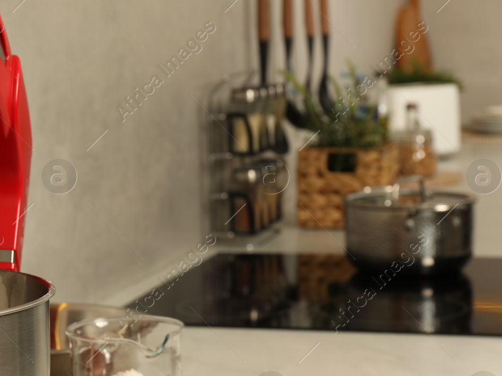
(1) Estimate how far from the lens the woven wicker basket is.
1) 82 cm
2) 242 cm
3) 141 cm
Solution: 2
(2) Determine the length of the kitchen utensil holder.
1) 30 cm
2) 65 cm
Solution: 1
(3) How broad is the stainless steel saucepan at pixel (408, 229)?
1) 19 cm
2) 11 cm
Solution: 1
(4) If you measured straight from the woven wicker basket at pixel (339, 182) to the black induction cooktop at pixel (345, 294) with a ruler, what would you get?
1) 24 cm
2) 102 cm
3) 50 cm
4) 208 cm
Solution: 3
(5) For the kitchen utensil holder and the stainless steel saucepan at pixel (408, 229), which is farther from the camera?
1) the kitchen utensil holder
2) the stainless steel saucepan
Solution: 1
(6) what depth is the glass spice jar at
1) 1958 cm
2) 526 cm
3) 273 cm
4) 1015 cm
Solution: 3
(7) real length of the woven wicker basket?
1) 77 cm
2) 21 cm
3) 41 cm
4) 11 cm
Solution: 2
(8) Could you estimate how far the black induction cooktop is from the camera?
1) 419 cm
2) 196 cm
Solution: 2
